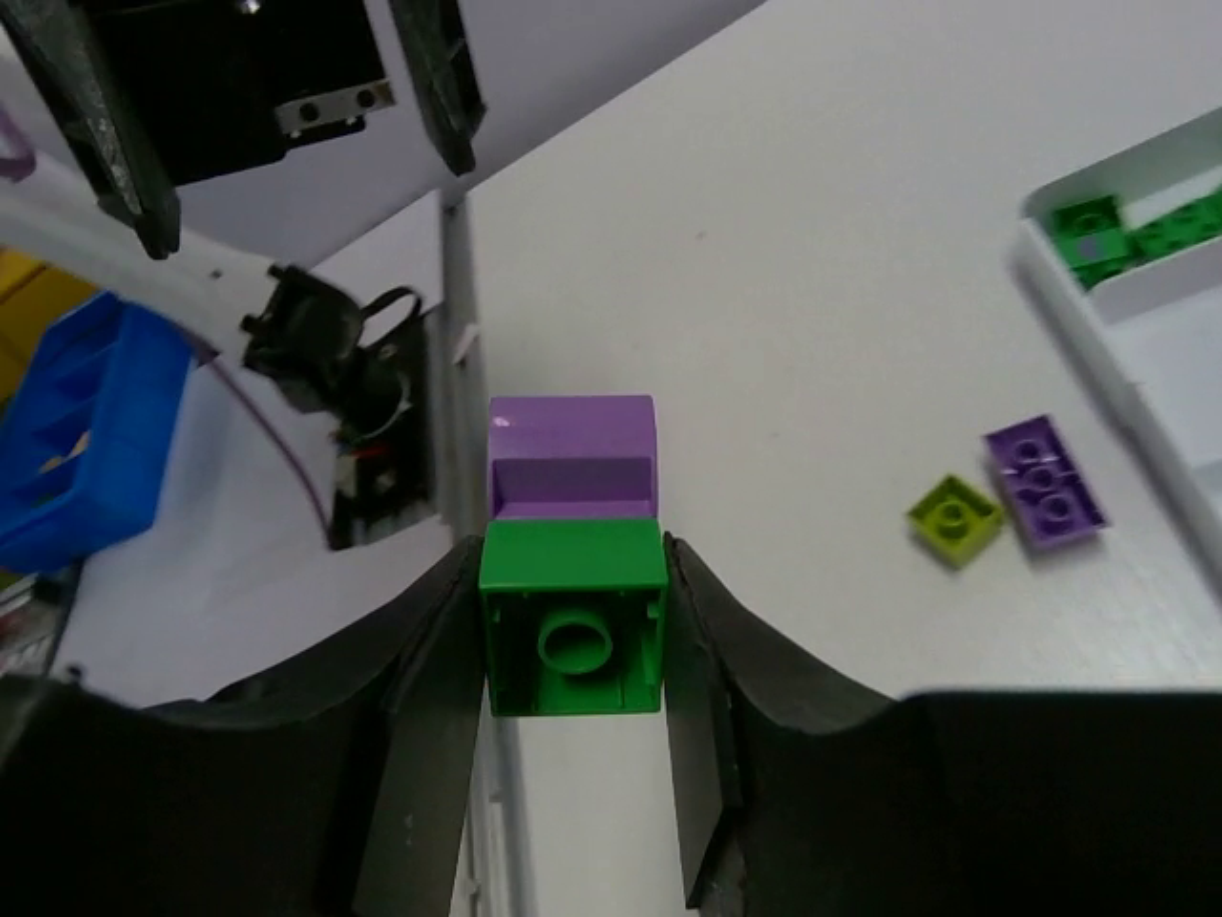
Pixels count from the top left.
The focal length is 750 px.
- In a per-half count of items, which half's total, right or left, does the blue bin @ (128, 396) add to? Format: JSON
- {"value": "left"}
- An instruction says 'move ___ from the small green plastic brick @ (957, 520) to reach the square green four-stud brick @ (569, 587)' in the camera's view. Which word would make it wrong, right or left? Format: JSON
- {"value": "right"}
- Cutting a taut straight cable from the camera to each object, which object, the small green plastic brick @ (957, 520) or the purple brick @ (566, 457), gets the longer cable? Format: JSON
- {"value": "the small green plastic brick"}
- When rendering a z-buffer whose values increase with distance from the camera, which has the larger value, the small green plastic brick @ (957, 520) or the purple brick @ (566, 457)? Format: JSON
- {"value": "the small green plastic brick"}
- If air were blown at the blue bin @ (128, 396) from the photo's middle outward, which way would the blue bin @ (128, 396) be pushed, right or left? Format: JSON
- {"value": "left"}
